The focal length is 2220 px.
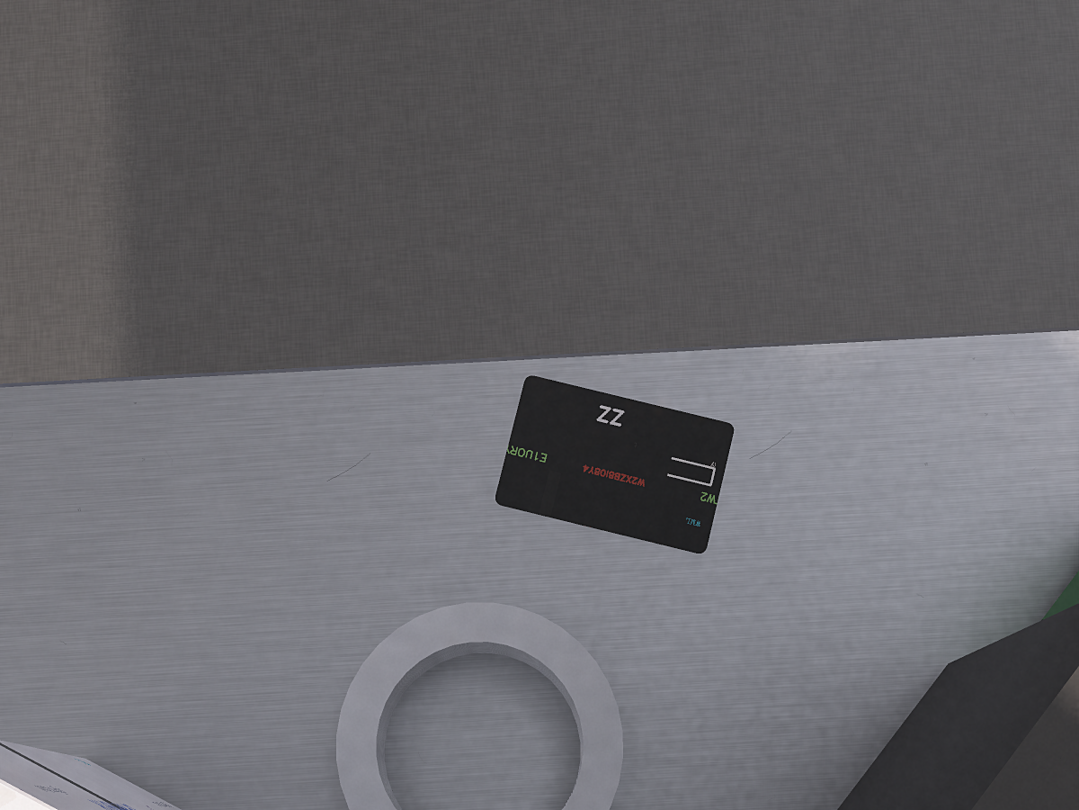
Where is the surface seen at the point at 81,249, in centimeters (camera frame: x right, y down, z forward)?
(-37.8, -12.8, 183.1)

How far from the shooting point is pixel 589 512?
2.882 ft

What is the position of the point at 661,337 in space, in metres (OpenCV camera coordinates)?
(0.100, -0.056, 1.818)

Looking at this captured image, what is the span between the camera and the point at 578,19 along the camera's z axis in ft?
6.142

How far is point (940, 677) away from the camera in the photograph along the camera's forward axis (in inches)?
33.83

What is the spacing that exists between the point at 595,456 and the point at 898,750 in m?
0.168

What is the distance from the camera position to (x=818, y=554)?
0.876 meters

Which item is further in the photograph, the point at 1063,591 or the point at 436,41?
the point at 436,41

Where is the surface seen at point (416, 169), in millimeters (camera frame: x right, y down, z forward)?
(-102, -195, 1846)

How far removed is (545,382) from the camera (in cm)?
88.9

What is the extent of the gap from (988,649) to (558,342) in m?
1.054

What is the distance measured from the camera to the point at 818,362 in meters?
0.892

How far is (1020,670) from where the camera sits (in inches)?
26.46

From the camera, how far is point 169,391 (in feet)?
2.915

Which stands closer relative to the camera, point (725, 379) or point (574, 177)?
point (725, 379)

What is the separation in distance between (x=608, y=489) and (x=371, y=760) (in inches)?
5.81

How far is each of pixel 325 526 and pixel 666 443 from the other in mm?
139

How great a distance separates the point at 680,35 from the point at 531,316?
0.273 m

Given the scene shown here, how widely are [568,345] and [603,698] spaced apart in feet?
3.319

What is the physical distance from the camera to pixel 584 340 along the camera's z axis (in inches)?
71.54

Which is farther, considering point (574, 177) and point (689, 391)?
point (574, 177)
